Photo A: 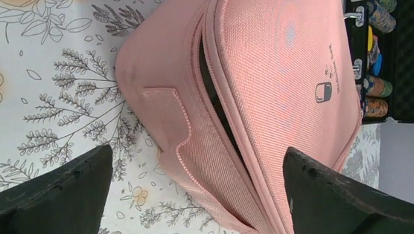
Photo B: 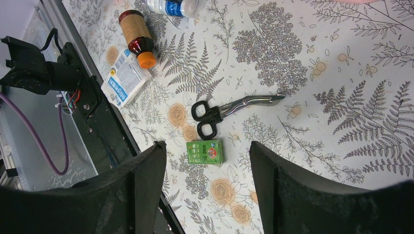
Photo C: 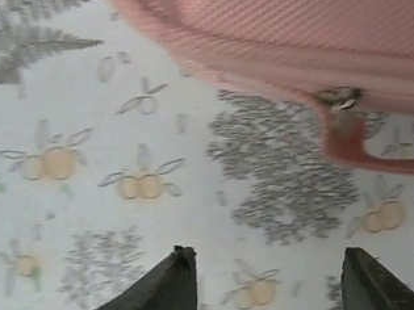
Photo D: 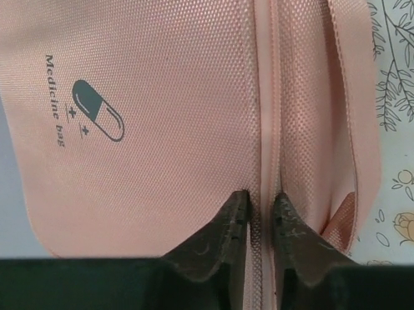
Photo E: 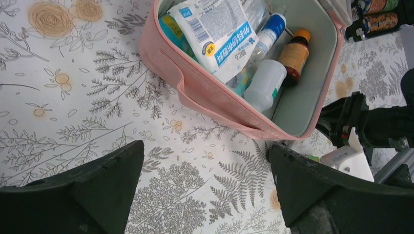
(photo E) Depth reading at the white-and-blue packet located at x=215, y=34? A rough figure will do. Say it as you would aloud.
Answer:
two hundred sixty millimetres
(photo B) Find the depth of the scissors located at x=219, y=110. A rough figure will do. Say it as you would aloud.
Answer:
three hundred twenty-five millimetres
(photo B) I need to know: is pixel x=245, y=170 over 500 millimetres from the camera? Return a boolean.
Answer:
false
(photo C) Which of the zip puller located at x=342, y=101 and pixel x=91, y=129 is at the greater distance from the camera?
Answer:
pixel x=91, y=129
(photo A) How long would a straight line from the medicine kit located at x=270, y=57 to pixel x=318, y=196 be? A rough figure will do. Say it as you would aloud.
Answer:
one hundred twenty-eight millimetres
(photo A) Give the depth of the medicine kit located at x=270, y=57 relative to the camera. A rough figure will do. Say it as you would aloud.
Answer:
two hundred fourteen millimetres
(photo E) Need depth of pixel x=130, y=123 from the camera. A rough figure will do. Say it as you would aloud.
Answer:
two hundred sixty-one millimetres
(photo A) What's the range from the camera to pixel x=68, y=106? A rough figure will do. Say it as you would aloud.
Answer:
two hundred nineteen millimetres
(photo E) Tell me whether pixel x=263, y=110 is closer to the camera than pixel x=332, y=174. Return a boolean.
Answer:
false
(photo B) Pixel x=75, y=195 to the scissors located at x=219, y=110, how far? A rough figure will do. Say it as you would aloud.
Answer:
two hundred seventy-nine millimetres
